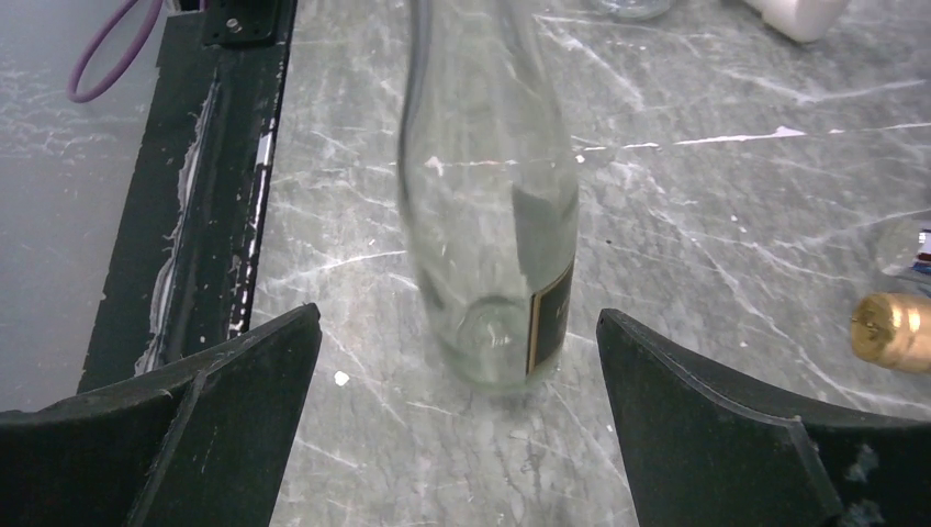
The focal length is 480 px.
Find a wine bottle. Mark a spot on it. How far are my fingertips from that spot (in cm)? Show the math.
Where the fingertips would meet: at (455, 321), depth ~ 14.9 cm
Wine bottle: at (480, 136), depth ~ 38.5 cm
Forward = object depth - fingertip depth = 38.5 - 14.9 = 23.6 cm
Right of the fingertips ~ 1.1 cm
Down from the fingertips ~ -11.9 cm
Straight-line distance = sqrt(forward**2 + right**2 + down**2) = sqrt(23.6**2 + 1.1**2 + (-11.9)**2) = 26.5 cm
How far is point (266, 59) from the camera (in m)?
0.44
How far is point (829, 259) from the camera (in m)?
0.33
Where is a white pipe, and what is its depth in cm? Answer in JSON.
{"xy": [809, 26], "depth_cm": 38.4}
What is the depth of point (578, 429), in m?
0.30
